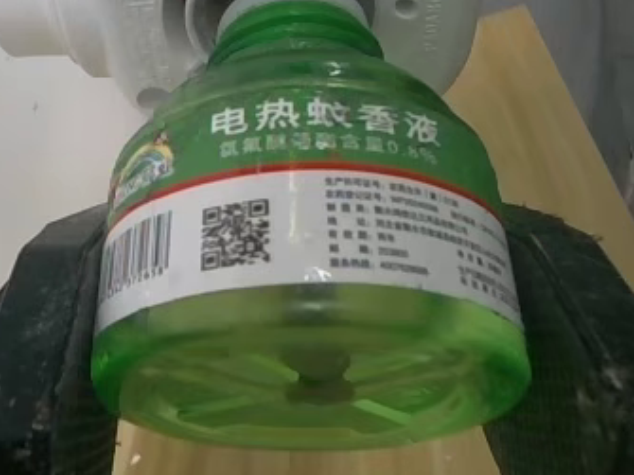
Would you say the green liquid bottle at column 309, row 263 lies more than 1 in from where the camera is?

yes

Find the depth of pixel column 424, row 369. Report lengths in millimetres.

The depth is 69 mm.

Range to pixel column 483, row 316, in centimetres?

Approximately 6.7 cm.

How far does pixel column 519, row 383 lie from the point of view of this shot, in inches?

It's about 2.9 in away.

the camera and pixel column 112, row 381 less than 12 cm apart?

yes

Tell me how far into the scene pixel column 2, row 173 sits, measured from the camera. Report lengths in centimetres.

The depth is 38.9 cm.

